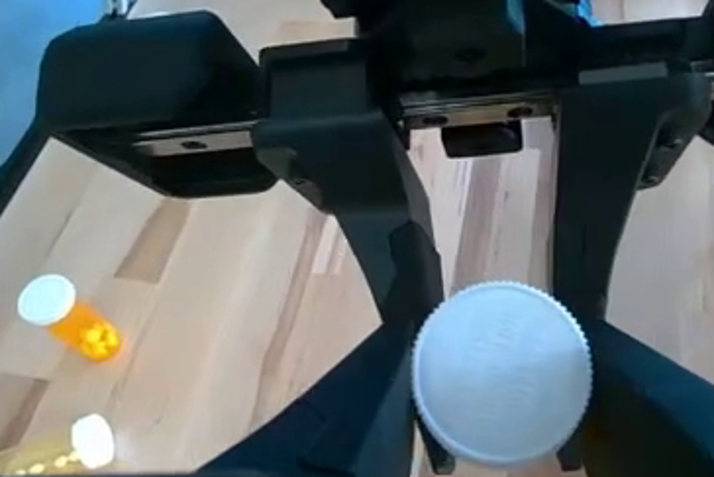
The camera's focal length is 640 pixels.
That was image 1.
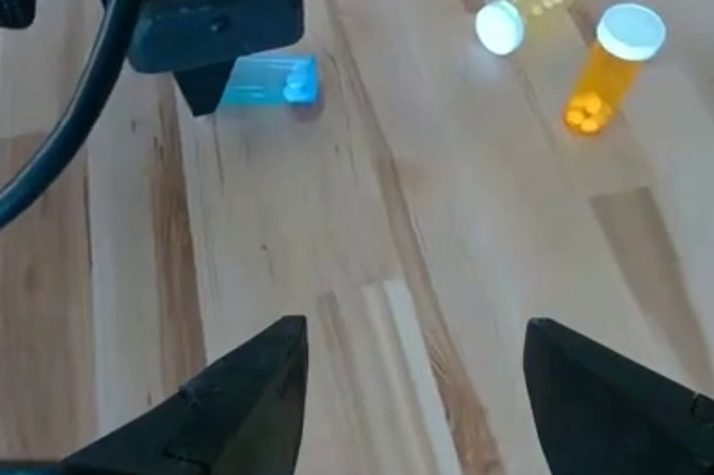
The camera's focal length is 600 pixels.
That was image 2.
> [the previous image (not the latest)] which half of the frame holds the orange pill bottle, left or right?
Left.
